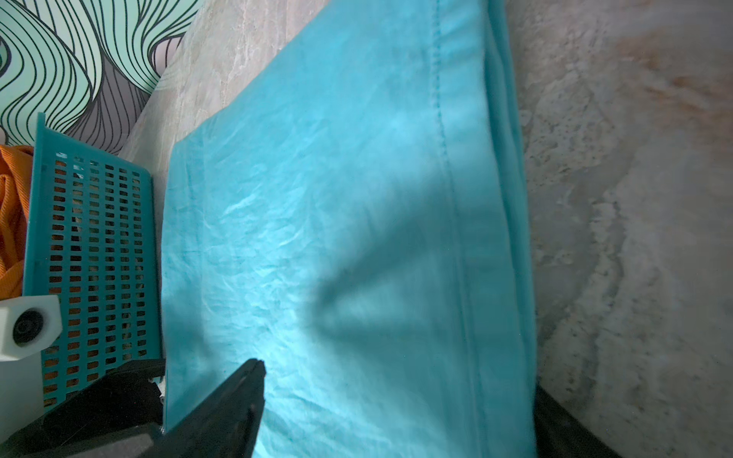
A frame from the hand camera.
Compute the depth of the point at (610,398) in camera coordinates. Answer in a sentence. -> The distance from the camera to the point at (610,398) is 7.6 cm.
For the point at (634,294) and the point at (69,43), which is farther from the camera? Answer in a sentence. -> Of the point at (634,294) and the point at (69,43), the one with the larger depth is the point at (69,43).
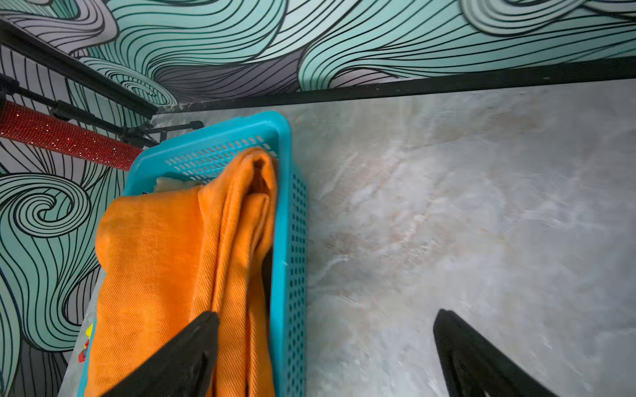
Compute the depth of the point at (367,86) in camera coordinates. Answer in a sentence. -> The distance from the camera to the point at (367,86) is 32.2 cm.
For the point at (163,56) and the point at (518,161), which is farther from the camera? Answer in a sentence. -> Of the point at (163,56) and the point at (518,161), the one with the larger depth is the point at (163,56).
